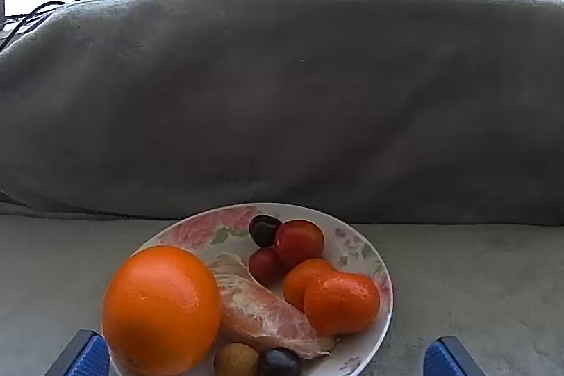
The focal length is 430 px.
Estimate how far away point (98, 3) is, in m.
0.280
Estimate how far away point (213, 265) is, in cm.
29.4
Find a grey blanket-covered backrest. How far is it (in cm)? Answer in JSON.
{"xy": [261, 96], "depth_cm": 29.7}
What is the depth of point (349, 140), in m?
0.306
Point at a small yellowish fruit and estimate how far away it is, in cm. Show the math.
Location: (237, 365)
Edge pixels: (214, 366), (258, 366)
Apparent size = 258 − 214 = 44 px
Actual size ≈ 2.5 cm
Distance from the camera = focal length × actual size ÷ apparent size = 430 × 2.5 ÷ 44 = 24.4 cm
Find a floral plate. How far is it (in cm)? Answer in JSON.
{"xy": [351, 374], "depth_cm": 20.0}
